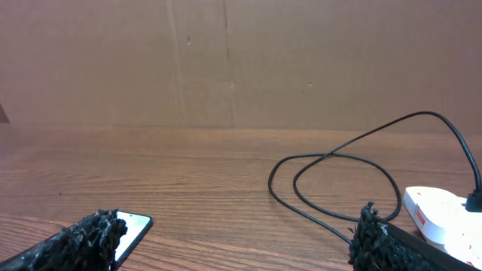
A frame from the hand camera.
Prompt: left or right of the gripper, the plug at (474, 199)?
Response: Hmm, right.

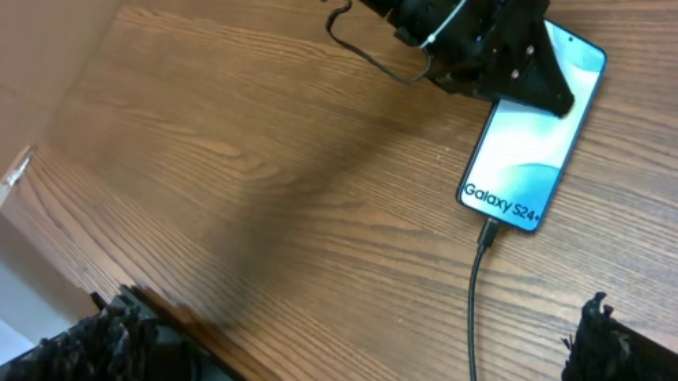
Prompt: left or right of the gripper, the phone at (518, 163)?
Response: Hmm, right.

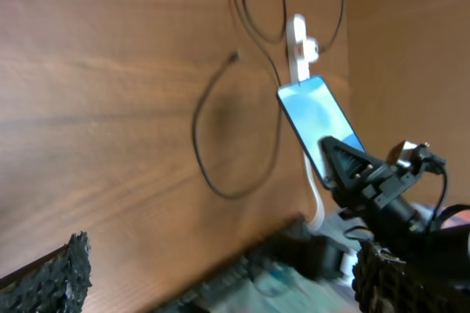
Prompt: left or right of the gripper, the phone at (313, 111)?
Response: Hmm, right.

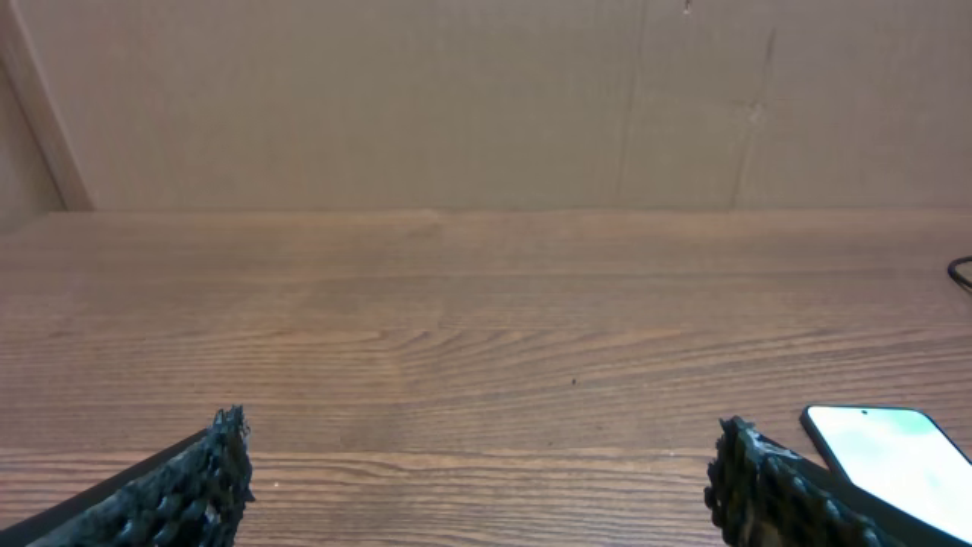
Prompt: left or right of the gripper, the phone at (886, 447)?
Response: Hmm, right.

